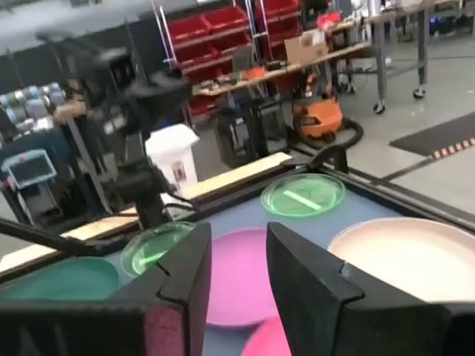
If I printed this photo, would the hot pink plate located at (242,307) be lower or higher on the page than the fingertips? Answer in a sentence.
In the photo, the hot pink plate located at (242,307) appears lower than the fingertips.
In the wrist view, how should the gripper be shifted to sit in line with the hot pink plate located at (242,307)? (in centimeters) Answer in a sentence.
3.5 centimeters to the right and 24.2 centimeters down should do it.
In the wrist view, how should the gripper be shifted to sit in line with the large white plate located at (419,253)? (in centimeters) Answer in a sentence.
26.5 centimeters to the right and 18.0 centimeters down should do it.
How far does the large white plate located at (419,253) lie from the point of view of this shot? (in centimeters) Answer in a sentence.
I'd estimate 41.3 centimeters.
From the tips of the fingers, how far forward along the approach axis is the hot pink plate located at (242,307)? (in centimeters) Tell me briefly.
Around 23.0 centimeters to go.
